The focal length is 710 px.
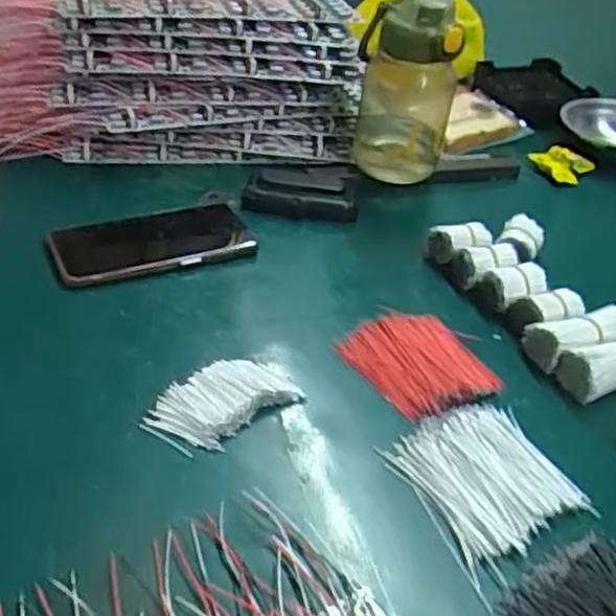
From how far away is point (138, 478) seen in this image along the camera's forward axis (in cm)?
42.2

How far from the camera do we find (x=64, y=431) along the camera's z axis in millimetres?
443

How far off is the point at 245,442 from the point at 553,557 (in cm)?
19.2

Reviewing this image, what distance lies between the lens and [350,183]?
697mm

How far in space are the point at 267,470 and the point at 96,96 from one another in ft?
1.373

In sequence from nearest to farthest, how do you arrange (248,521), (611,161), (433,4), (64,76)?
(248,521)
(433,4)
(64,76)
(611,161)

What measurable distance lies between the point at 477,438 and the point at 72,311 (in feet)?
0.994

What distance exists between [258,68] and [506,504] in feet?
1.515

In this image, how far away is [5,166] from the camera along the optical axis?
68.5 centimetres

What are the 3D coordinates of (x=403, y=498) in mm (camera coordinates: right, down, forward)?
(58, 116, 434)

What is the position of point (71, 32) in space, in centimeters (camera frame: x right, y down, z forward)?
(-21.4, -24.9, 63.7)

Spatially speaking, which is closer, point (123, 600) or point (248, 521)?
point (123, 600)

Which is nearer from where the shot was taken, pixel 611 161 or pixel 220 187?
pixel 220 187

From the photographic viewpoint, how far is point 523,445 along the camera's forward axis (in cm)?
46.2

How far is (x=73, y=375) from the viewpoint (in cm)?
47.0

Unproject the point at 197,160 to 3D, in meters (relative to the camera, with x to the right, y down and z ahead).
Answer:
(-0.113, -0.150, 0.720)

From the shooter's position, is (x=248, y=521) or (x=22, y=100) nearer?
(x=248, y=521)

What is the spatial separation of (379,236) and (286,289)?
13.4 cm

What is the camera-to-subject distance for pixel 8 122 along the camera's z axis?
26.95 inches

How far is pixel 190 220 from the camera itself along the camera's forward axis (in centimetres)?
78.0

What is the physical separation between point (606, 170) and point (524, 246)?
226mm

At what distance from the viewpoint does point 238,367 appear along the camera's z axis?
1.589 feet

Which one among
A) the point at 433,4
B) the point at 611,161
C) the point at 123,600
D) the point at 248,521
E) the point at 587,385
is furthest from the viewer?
the point at 611,161
